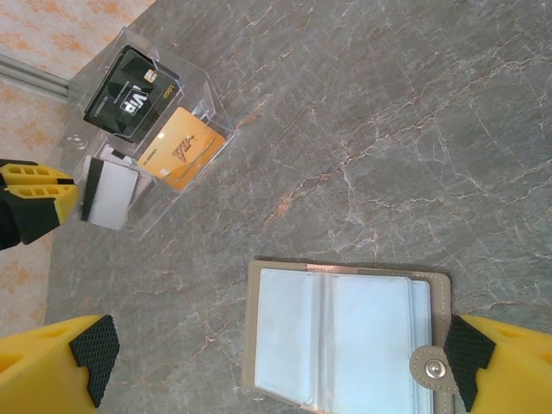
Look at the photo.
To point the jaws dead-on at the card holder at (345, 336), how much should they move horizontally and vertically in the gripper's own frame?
It's 4.4 centimeters to the right and 10.8 centimeters down in the gripper's frame.
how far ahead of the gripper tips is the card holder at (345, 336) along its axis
9.7 centimeters from the fingertips.
